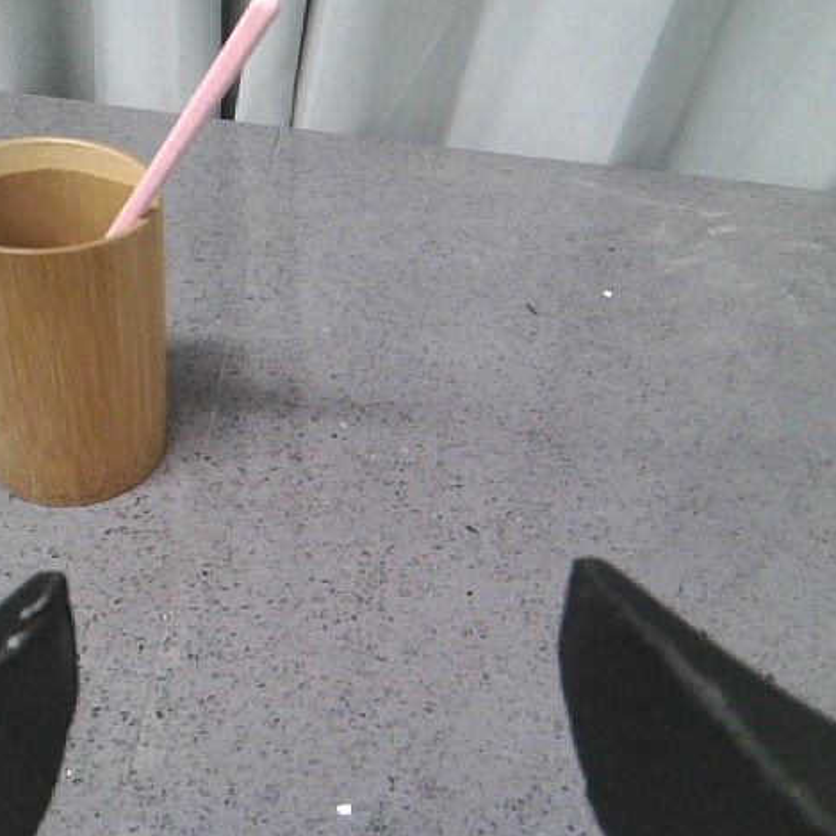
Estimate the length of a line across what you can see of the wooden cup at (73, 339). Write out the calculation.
Physical size ≈ 14.5 cm
Opposite edges: (20, 140), (116, 495)
Size in the image = sqrt((116 - 20)^2 + (495 - 140)^2) = 368 px
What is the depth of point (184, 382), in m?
0.43
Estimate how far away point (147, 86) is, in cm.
64.1
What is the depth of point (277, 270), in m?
0.51
